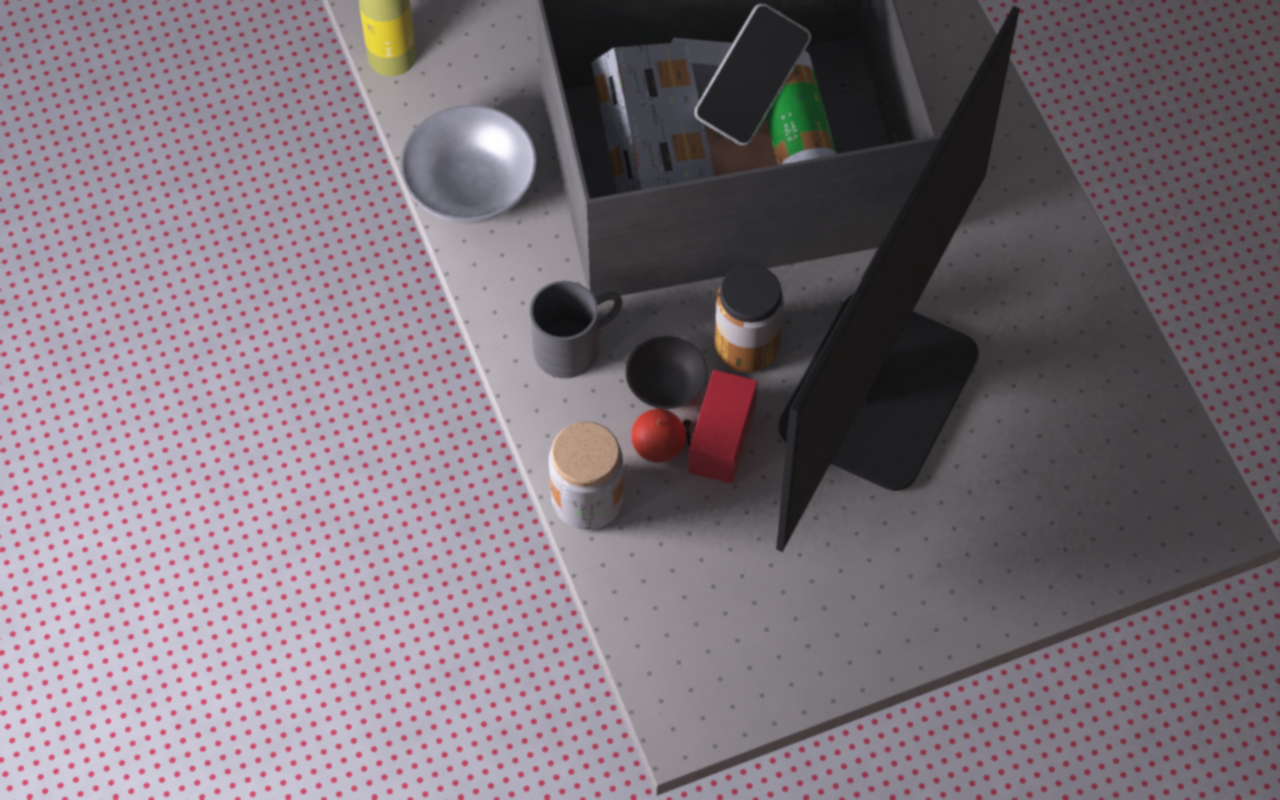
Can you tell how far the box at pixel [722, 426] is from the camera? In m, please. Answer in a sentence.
It's about 3.06 m away.

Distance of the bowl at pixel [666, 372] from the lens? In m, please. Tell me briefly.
Approximately 3.16 m.

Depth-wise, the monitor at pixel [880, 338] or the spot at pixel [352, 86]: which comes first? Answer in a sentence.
The monitor at pixel [880, 338] is closer to the camera.

